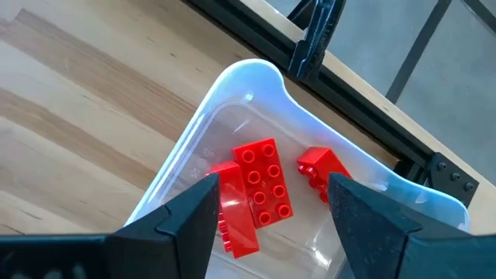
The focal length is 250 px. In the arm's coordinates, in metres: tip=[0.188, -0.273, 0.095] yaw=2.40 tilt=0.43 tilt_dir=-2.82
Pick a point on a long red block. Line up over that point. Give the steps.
Long red block: pixel (256, 155)
Where the gripper would land: (244, 167)
Offset right in the picture ≈ 0.009 m
Offset up in the picture ≈ 0.008 m
Picture right, in the arm's axes = (cos(yaw), sin(yaw)) = (cos(2.40), sin(2.40)) = (-0.737, 0.675)
Picture up, in the arm's axes = (-sin(yaw), cos(yaw)) = (-0.675, -0.737)
Move = offset right · picture right + offset up · picture up = 0.009 · (-0.737, 0.675) + 0.008 · (-0.675, -0.737) = (-0.012, 0.000) m
New position = tip + move = (0.188, -0.273) + (-0.012, 0.000) = (0.176, -0.273) m
Distance to move = √((-0.012)² + 0.000²) = 0.012 m
Lined up before moving (within 0.02 m)? 0.012 < 0.02, so yes
